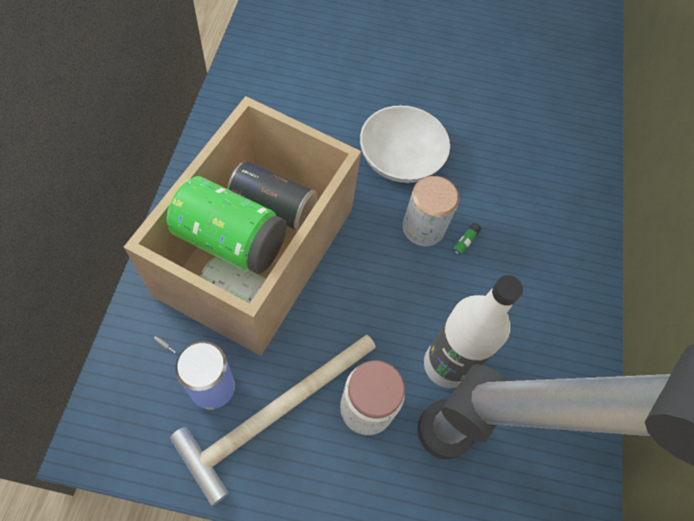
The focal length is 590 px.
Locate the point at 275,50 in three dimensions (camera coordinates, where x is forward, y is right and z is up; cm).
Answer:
(118.2, -14.2, 41.7)

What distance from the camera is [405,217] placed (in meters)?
0.994

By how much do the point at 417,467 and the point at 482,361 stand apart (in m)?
0.193

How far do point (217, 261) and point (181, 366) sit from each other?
0.186 metres

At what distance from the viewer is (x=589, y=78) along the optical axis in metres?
1.212

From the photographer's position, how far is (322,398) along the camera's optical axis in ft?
2.913

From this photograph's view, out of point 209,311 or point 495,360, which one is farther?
point 495,360

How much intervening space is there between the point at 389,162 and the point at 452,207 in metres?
0.204

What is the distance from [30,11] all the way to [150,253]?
1.695ft

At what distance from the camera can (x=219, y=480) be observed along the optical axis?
0.811m

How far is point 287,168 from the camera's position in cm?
100.0

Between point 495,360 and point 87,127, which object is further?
point 87,127

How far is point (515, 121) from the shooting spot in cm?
114.9

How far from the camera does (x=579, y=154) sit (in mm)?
1125

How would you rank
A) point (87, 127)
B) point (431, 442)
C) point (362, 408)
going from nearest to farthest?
point (362, 408)
point (431, 442)
point (87, 127)

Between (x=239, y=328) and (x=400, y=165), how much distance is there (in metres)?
0.438

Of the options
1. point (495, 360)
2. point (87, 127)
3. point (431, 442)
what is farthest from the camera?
point (87, 127)

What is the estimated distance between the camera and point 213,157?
878 mm

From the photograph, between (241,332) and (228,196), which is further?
(241,332)

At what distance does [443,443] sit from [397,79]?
2.301 ft

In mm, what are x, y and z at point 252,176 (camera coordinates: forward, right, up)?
(870, -138, 123)

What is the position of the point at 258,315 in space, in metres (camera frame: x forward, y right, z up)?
(0.779, -0.116, -0.072)

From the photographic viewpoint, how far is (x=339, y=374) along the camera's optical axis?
2.971 feet
